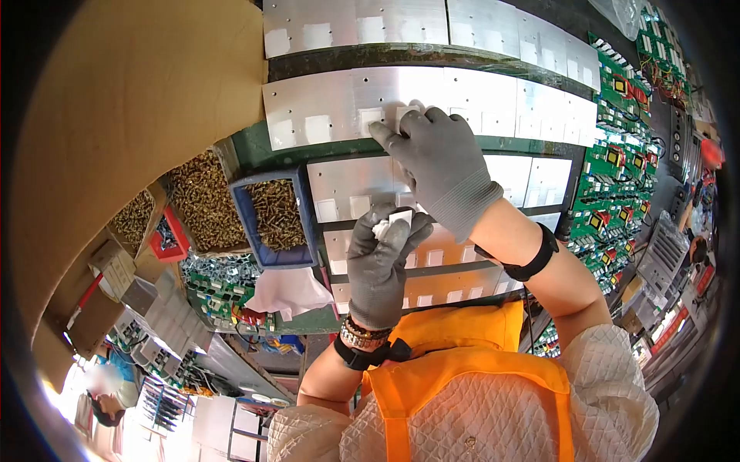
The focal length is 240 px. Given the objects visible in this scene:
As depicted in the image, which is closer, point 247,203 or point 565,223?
point 247,203

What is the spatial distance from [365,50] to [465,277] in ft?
1.30

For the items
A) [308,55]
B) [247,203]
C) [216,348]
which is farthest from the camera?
[216,348]

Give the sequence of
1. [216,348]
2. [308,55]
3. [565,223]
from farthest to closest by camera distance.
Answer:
[216,348] → [565,223] → [308,55]

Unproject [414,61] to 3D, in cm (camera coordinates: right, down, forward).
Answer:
(5.5, -19.9, 24.1)

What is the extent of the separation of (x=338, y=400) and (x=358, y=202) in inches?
12.17

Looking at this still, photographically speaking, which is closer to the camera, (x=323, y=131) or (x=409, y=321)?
(x=323, y=131)

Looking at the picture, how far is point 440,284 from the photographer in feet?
1.34

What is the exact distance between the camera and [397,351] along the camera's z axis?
11.69 inches

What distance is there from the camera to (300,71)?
0.787 ft

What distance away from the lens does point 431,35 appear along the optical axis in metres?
0.20

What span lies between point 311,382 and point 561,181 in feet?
1.72

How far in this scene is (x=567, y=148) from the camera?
300mm

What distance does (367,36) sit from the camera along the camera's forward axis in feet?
0.68

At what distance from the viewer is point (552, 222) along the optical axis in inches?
13.52

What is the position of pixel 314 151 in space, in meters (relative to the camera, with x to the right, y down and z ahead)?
(-0.073, -0.094, 0.295)

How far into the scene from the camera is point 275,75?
0.24 meters

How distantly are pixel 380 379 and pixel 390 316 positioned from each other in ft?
0.26

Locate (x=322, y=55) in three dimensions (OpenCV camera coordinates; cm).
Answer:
(-5.8, -20.5, 23.3)

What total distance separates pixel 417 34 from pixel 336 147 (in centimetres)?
17.8

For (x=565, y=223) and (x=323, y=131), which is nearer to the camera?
(x=323, y=131)

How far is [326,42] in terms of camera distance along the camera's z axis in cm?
20.4

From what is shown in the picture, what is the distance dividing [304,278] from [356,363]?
7.40 inches
